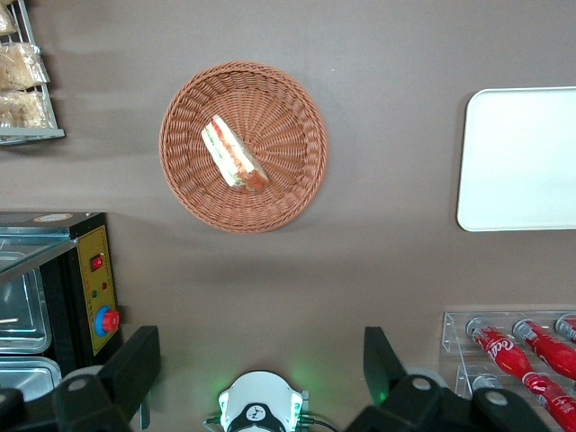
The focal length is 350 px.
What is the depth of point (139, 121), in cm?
64.6
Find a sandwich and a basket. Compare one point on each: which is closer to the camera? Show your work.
Sandwich: at (232, 153), depth ≈ 56.4 cm
Basket: at (193, 193), depth ≈ 64.9 cm
Depths: 56.4 < 64.9
Closer: sandwich
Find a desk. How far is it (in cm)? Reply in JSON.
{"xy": [360, 270], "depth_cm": 71.3}
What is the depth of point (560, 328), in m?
0.722
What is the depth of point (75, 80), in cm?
62.9
